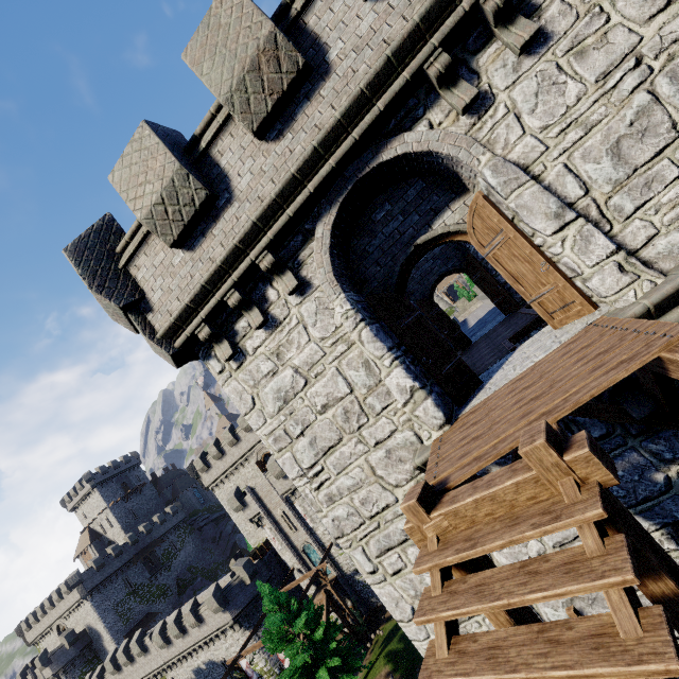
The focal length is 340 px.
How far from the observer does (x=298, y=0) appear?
5.37 meters

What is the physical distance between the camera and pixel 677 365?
2887 millimetres

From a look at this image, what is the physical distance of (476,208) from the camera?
583 cm

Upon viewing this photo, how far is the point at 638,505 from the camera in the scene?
493cm

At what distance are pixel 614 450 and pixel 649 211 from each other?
11.0ft

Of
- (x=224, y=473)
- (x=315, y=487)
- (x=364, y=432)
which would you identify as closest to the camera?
(x=364, y=432)

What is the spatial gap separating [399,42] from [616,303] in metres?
4.82

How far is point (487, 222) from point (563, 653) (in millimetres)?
5554

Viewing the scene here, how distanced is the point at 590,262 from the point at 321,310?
415 cm

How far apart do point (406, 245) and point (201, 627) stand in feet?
145

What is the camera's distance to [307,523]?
3428 cm

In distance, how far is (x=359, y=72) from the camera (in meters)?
5.19

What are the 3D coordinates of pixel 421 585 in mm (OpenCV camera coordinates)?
(1494, 4462, 6168)

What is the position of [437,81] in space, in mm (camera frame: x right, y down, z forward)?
(1449, -3814, 5012)

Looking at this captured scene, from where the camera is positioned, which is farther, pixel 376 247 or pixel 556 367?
pixel 376 247

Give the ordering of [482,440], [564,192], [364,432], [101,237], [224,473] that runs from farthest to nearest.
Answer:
[224,473]
[101,237]
[364,432]
[564,192]
[482,440]

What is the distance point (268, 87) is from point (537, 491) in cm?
642

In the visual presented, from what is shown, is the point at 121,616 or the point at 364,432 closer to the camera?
the point at 364,432

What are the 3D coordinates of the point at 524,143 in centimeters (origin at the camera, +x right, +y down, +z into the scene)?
(271, -286, 497)

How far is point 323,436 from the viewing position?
6555mm

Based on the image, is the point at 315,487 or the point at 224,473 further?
the point at 224,473

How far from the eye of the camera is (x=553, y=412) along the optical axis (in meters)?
3.38

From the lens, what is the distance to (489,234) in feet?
19.5
